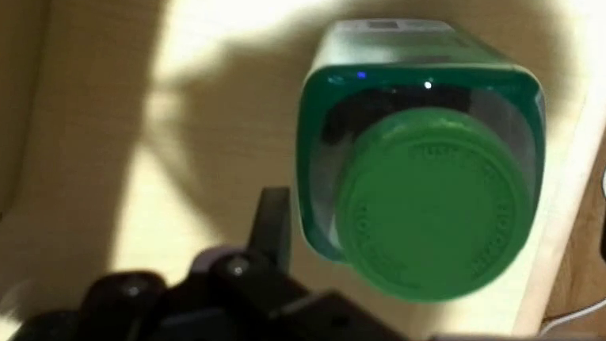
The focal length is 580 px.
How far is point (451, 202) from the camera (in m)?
0.164
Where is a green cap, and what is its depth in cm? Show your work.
Pixel: (435, 212)
Opposite edges: (336, 204), (531, 204)
Size in the image = 531 - 336 = 195 px
Real size: about 5.6 cm
Depth = focal length * real size / size in the image = 580 * 5.6 / 195 = 16.7 cm
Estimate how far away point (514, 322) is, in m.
0.391
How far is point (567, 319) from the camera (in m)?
1.328
